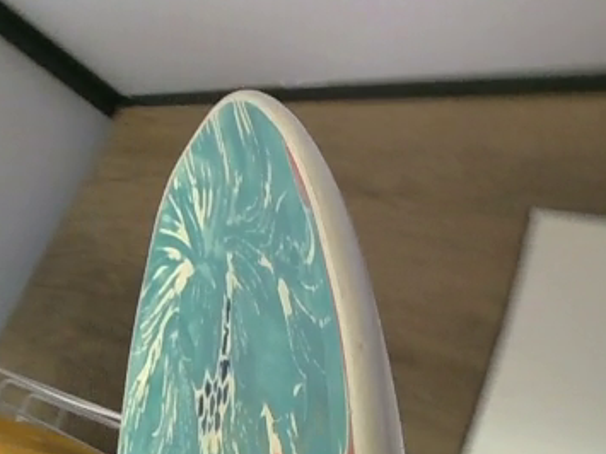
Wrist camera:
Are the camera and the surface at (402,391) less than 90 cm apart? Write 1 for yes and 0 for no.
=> 1
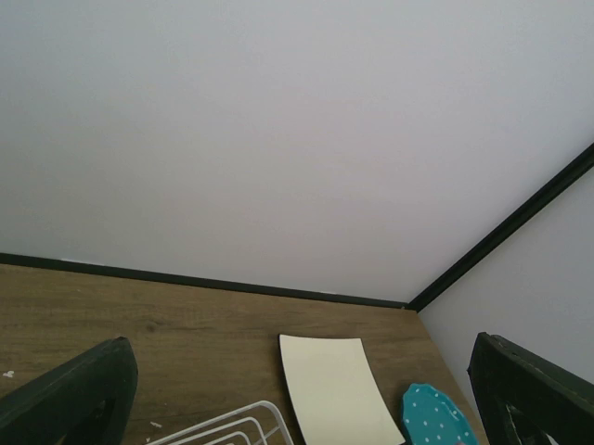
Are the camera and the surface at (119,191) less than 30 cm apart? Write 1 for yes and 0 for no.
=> 0
